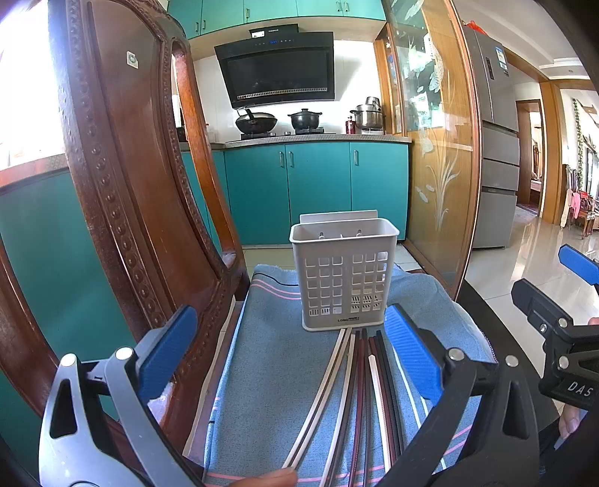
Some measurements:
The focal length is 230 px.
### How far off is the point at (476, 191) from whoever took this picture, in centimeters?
approximately 73 cm

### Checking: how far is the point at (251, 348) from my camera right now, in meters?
approximately 0.30 m

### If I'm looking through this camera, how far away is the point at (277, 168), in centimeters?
approximately 150 cm

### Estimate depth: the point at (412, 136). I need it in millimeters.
approximately 1337 mm

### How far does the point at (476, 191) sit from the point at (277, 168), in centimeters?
approximately 121 cm

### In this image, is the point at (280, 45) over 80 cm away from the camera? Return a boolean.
true

